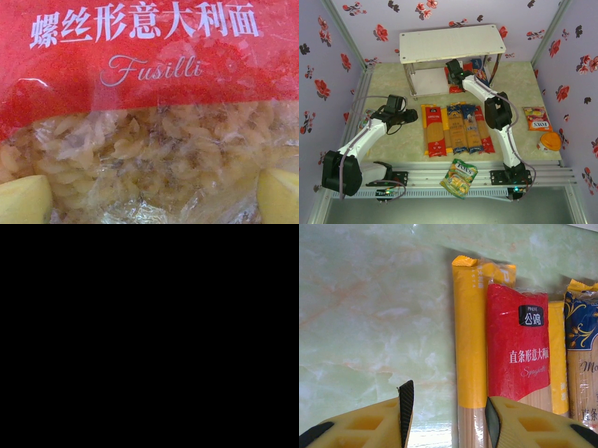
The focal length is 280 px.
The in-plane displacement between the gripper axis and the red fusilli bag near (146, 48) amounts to 2 mm left and 43 mm up.
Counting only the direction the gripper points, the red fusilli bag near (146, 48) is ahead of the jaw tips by 15 mm.
